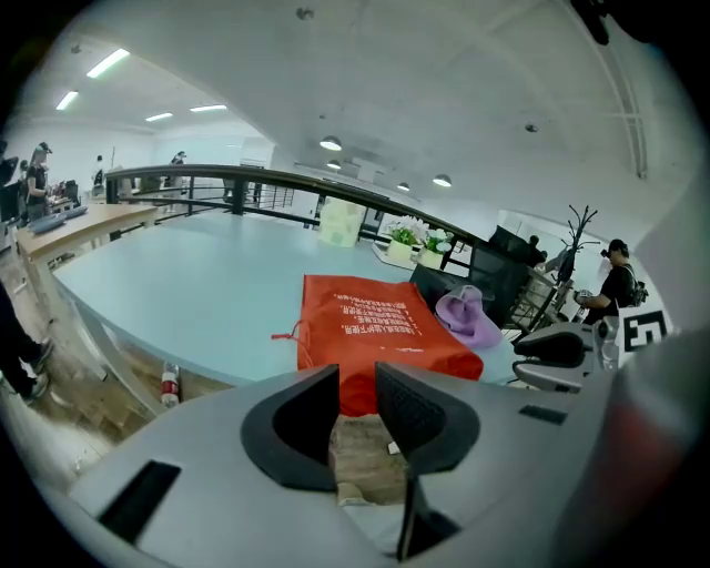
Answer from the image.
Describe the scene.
A gripper with dark fingertips faces a pale blue-green table holding a red bag with white writing, a purple fabric item and some potted flowers. A dark railing runs behind the table. Several people are in the background of a bright room with white walls and ceiling lights.
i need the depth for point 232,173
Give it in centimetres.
69.5 cm
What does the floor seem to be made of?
The floor looks like wood or wood-style planks.
